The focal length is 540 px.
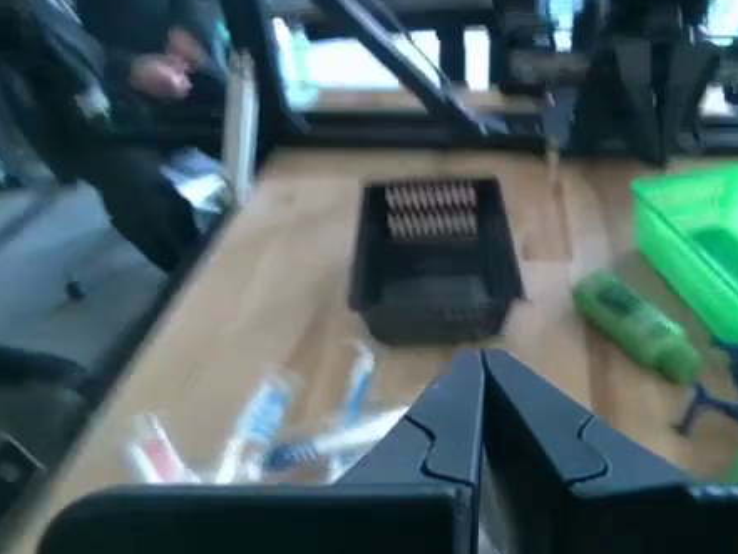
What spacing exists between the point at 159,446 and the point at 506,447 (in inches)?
10.07

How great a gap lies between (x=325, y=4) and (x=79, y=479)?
434mm

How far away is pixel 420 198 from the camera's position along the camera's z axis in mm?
452

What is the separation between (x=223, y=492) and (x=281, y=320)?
380mm

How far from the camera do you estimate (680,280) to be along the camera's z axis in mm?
369

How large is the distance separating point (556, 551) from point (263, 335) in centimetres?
35.6

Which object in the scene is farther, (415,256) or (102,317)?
(102,317)

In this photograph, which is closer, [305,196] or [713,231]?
[713,231]

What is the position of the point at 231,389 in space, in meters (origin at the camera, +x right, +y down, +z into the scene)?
(-0.088, 0.073, 0.368)

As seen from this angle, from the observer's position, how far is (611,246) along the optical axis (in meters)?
0.43

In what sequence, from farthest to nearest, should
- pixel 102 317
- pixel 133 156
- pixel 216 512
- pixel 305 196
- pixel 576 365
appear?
pixel 102 317, pixel 133 156, pixel 305 196, pixel 576 365, pixel 216 512

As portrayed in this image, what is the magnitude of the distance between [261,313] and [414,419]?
1.176 ft

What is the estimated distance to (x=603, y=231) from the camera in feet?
1.48

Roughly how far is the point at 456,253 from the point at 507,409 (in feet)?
1.23

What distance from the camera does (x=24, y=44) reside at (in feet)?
1.99

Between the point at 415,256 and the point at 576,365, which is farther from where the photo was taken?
the point at 415,256

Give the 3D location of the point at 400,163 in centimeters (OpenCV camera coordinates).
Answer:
(3.5, -12.1, 57.4)

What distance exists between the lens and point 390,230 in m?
0.47

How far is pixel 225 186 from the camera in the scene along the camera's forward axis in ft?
1.82

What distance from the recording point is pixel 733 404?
0.29 m

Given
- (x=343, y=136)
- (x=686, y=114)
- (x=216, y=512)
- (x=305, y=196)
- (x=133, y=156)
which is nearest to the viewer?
(x=216, y=512)

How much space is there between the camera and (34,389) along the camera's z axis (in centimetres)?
34.6

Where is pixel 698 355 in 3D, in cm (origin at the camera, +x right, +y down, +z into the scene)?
(20.8, 5.0, 31.7)
